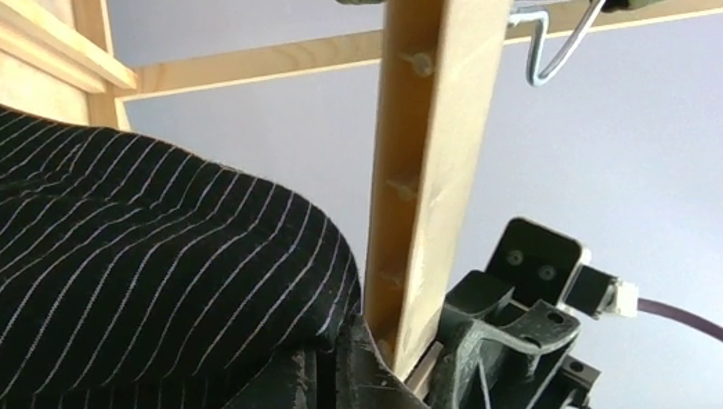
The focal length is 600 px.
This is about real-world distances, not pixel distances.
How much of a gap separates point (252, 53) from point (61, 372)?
0.405 m

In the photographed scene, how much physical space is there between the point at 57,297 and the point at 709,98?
0.706 m

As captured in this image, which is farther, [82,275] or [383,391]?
[82,275]

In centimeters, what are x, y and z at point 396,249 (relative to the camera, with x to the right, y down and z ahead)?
(0.7, 1.0, 12.5)

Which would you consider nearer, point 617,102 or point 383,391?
point 383,391

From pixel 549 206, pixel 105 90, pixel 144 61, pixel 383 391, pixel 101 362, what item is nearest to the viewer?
pixel 383 391

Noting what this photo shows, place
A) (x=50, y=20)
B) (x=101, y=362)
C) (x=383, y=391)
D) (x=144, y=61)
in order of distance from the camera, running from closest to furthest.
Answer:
1. (x=383, y=391)
2. (x=101, y=362)
3. (x=50, y=20)
4. (x=144, y=61)

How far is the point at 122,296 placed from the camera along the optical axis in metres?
0.120

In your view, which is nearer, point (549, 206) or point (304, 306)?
point (304, 306)

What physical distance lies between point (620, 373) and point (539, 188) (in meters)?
0.257

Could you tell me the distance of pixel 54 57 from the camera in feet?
1.339

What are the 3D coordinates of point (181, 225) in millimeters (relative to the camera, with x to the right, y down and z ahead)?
(-43, 5, 139)

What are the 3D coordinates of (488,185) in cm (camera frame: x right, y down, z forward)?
(14.1, -2.0, 67.9)

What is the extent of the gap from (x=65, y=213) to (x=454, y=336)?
112mm

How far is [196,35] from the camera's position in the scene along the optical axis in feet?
2.025

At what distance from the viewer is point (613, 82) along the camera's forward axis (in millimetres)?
653

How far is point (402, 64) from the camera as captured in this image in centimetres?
10.0

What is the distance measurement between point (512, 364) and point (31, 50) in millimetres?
351

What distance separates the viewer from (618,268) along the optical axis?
700 mm

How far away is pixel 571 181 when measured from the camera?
0.679 metres

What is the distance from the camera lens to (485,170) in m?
0.672

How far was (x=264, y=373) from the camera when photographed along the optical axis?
9.9 cm

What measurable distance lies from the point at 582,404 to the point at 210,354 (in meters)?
0.210
